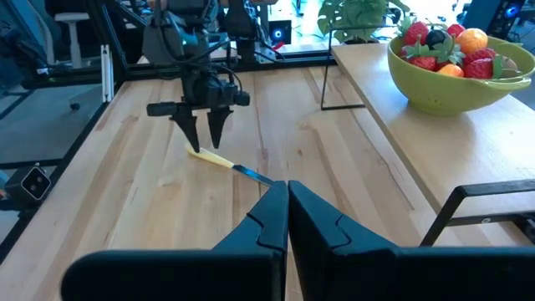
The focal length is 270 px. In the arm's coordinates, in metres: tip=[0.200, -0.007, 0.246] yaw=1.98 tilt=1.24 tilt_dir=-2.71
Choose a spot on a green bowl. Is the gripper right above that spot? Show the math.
Green bowl: at (440, 94)
Going straight down, the gripper lands: below the picture
Gap right in the picture ≈ 0.172 m
Gap up in the picture ≈ 0.187 m
Picture right, in the arm's axes = (cos(yaw), sin(yaw)) = (cos(1.98), sin(1.98)) = (-0.398, 0.917)
Picture up, in the arm's axes = (-sin(yaw), cos(yaw)) = (-0.917, -0.398)
Move = gap right · picture right + gap up · picture up = 0.172 · (-0.398, 0.917) + 0.187 · (-0.917, -0.398) = (-0.240, 0.083) m
New position = tip + move = (0.200, -0.007) + (-0.240, 0.083) = (-0.040, 0.076) m
Distance to move = √((-0.240)² + 0.083²) = 0.254 m
Lined up (within 0.02 m)? 0.254 ≥ 0.02, so no
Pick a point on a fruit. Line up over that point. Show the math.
Fruit: at (472, 40)
Going straight down, the gripper lands: below the picture
Gap right in the picture ≈ 0.211 m
Gap up in the picture ≈ 0.226 m
Picture right, in the arm's axes = (cos(yaw), sin(yaw)) = (cos(1.98), sin(1.98)) = (-0.398, 0.917)
Picture up, in the arm's axes = (-sin(yaw), cos(yaw)) = (-0.917, -0.398)
Move = gap right · picture right + gap up · picture up = 0.211 · (-0.398, 0.917) + 0.226 · (-0.917, -0.398) = (-0.291, 0.104) m
New position = tip + move = (0.200, -0.007) + (-0.291, 0.104) = (-0.091, 0.097) m
Distance to move = √((-0.291)² + 0.104²) = 0.309 m
Lined up already (within 0.02 m)? 0.309 ≥ 0.02, so no
